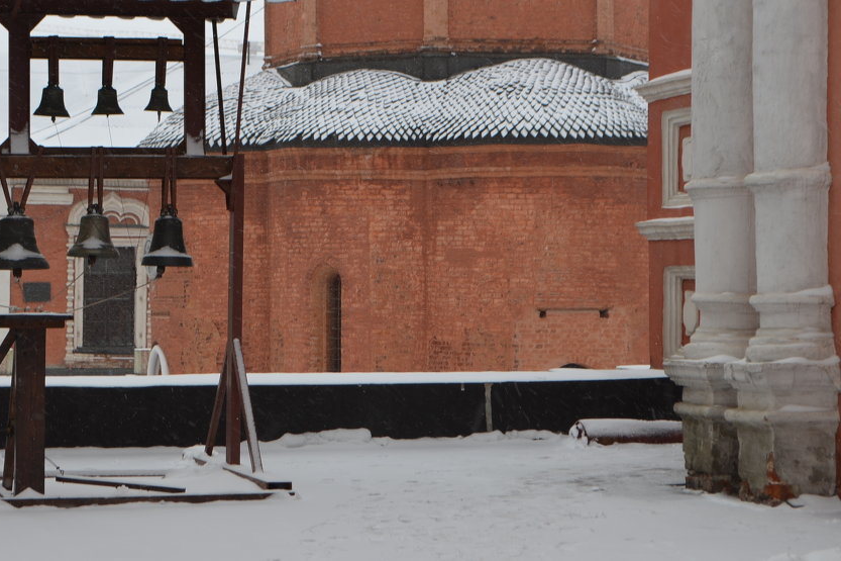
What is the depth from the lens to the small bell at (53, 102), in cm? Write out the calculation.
Edges: (52, 83), (52, 121)
Physical size parallel to the image plane: about 27.3 cm
Size in pixels = 121 - 83 = 38 px
Focal length: about 3210 px
Depth = focal length * physical size / size in pixels = 3210 * 27.3 / 38 = 2306.1 cm
